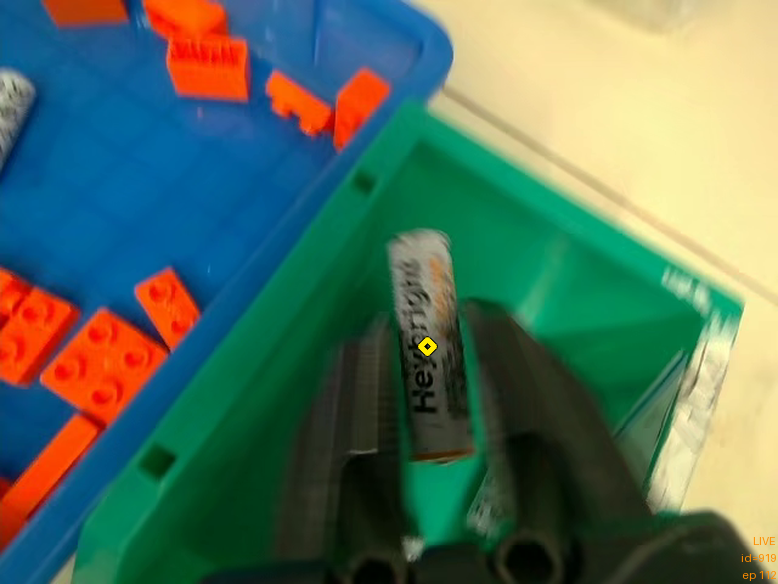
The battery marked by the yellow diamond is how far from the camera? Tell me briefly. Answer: It's roughly 10.2 centimeters from the lens.
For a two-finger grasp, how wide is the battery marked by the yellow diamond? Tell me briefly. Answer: Approximately 1.3 centimeters.
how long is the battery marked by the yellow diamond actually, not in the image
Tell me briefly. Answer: 5.2 centimeters end to end.
